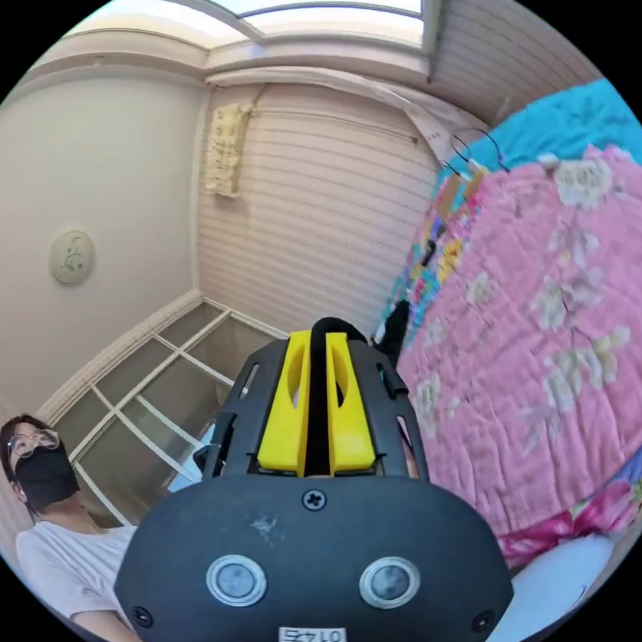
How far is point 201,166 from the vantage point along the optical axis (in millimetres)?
1527

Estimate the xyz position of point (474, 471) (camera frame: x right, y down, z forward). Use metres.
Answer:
(0.273, 0.259, 0.262)

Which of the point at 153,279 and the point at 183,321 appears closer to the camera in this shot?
the point at 153,279

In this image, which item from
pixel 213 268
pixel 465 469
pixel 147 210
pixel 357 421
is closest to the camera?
pixel 357 421

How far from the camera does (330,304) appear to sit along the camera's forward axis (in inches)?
86.97

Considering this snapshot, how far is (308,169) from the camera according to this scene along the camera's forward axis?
1.523 metres

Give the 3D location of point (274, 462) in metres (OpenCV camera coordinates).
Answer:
(-0.014, 0.043, 0.055)

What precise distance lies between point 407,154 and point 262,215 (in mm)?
1346

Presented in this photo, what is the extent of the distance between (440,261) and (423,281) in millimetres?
194

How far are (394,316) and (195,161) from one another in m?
2.158

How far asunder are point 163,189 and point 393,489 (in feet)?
7.292

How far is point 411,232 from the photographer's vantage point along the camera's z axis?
63.52 inches

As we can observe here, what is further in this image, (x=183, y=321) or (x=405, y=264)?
(x=183, y=321)

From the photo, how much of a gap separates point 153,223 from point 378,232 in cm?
196.3

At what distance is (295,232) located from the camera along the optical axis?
1873 millimetres

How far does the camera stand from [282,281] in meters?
2.211

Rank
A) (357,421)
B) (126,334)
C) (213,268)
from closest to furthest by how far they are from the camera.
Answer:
(357,421), (126,334), (213,268)

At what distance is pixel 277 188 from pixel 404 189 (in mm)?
1060

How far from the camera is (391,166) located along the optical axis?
1.385 meters

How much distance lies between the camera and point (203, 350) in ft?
7.328

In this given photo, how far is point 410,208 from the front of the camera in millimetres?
1516

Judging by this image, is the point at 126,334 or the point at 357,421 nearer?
the point at 357,421

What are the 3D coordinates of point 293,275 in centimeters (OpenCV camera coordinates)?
(-27.9, -46.0, 214.0)
